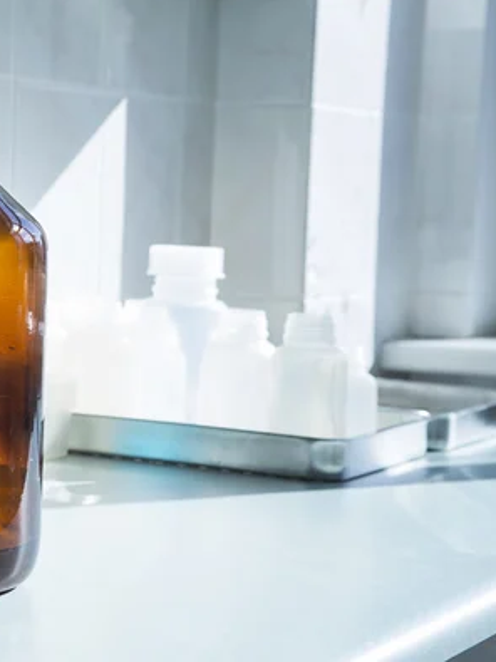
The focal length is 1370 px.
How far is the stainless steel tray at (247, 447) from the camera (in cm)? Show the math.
Opposite edges: (68, 449), (427, 445)
True span ≈ 33.9 cm
Apparent span = √((427 - 68)² + (449 - 445)²) = 359 px
Depth = focal length · true span / apparent span = 1370 · 33.9 / 359 = 129.4 cm
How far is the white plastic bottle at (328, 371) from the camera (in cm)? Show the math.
Opposite edges: (323, 314), (323, 438)
True span ≈ 11.7 cm
Apparent span = 438 - 314 = 124 px
Depth = focal length · true span / apparent span = 1370 · 11.7 / 124 = 129.3 cm
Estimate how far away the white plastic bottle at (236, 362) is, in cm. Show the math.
Opposite edges: (242, 309), (231, 428)
True span ≈ 11.6 cm
Apparent span = √((242 - 231)² + (428 - 309)²) = 120 px
Depth = focal length · true span / apparent span = 1370 · 11.6 / 120 = 132.4 cm
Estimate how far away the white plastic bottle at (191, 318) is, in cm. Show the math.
Opposite edges: (182, 244), (192, 422)
True span ≈ 17.9 cm
Apparent span = √((192 - 182)² + (422 - 244)²) = 178 px
Depth = focal length · true span / apparent span = 1370 · 17.9 / 178 = 137.8 cm
